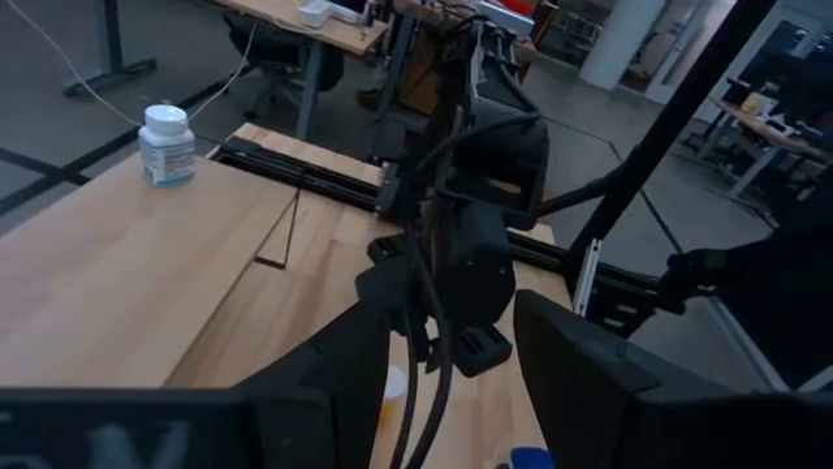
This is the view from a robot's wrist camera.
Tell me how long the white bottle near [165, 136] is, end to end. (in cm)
9.1
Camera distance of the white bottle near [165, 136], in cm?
45.6
